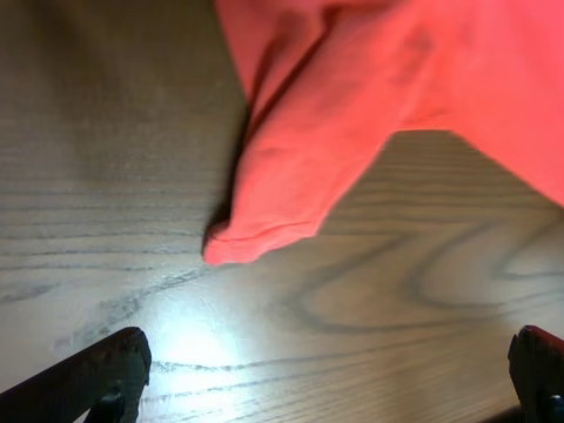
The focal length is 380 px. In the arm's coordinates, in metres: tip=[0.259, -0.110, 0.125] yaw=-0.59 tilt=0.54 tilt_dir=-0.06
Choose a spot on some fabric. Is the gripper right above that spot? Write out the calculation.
Fabric: at (529, 75)
Where the gripper would land: (219, 231)
Gap right in the picture ~ 0.241 m
Gap up in the picture ~ 0.100 m
Picture right, in the arm's axes = (cos(yaw), sin(yaw)) = (cos(-0.59), sin(-0.59)) = (0.831, -0.556)
Picture up, in the arm's axes = (-sin(yaw), cos(yaw)) = (0.556, 0.831)
Move = gap right * picture right + gap up * picture up = 0.241 * (0.831, -0.556) + 0.100 * (0.556, 0.831) = (0.256, -0.051) m
Target = tip + move = (0.259, -0.110) + (0.256, -0.051) = (0.515, -0.161) m
Length of the move = sqrt(0.256**2 + (-0.051)**2) = 0.261 m
Lined up (within 0.02 m)? 0.261 >= 0.02, so no
